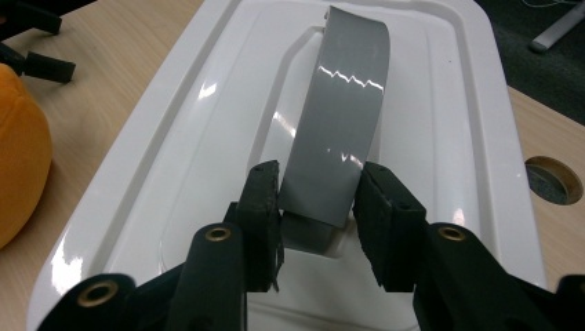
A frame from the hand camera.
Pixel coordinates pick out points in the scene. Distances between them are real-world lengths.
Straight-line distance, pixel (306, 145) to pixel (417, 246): 4 cm.
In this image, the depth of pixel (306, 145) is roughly 10 cm.
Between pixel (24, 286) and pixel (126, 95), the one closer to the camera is pixel (24, 286).
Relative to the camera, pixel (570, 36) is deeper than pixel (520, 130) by 108 cm.
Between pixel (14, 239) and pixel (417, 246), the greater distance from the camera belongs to pixel (14, 239).
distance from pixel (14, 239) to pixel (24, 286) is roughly 4 cm
